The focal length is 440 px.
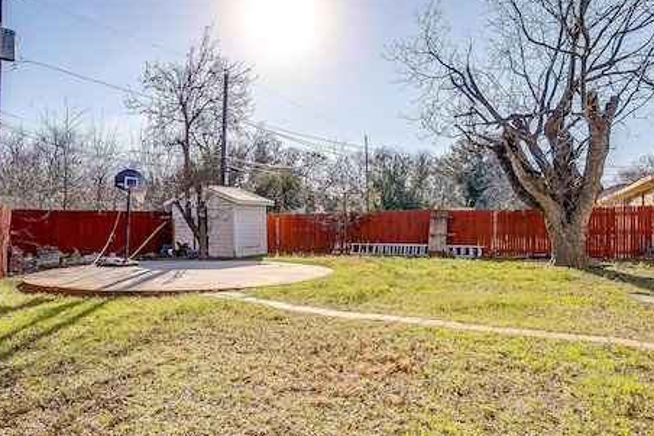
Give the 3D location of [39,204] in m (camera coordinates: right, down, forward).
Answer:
(-12.44, -0.54, 19.54)

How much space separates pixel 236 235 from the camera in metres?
15.5

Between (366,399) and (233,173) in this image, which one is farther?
(233,173)

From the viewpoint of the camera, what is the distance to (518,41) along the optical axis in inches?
434

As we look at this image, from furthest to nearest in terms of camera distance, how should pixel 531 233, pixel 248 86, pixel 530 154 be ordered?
pixel 248 86 > pixel 531 233 > pixel 530 154

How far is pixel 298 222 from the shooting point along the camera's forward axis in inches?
711

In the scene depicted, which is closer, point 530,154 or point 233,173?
point 530,154

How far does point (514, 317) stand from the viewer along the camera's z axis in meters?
5.11

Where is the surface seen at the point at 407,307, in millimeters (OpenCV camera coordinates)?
(1088, 1216, 5928)

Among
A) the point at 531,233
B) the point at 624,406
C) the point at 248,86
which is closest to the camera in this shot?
the point at 624,406

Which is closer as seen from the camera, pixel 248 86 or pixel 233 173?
pixel 248 86

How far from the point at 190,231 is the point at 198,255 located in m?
1.70

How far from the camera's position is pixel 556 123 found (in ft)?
33.4

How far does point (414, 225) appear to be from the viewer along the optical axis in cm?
1636

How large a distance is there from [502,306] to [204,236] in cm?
1077

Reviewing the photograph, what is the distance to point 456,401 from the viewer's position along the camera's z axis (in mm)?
2796

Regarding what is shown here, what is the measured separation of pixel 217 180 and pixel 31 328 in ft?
44.3

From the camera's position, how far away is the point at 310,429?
2.49 meters

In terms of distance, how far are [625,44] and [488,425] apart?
10.2 meters

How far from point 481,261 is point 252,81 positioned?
10.8 metres

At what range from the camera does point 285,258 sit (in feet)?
45.9

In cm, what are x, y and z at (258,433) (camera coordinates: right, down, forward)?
(-38, 121, 245)

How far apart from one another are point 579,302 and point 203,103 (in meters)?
12.7
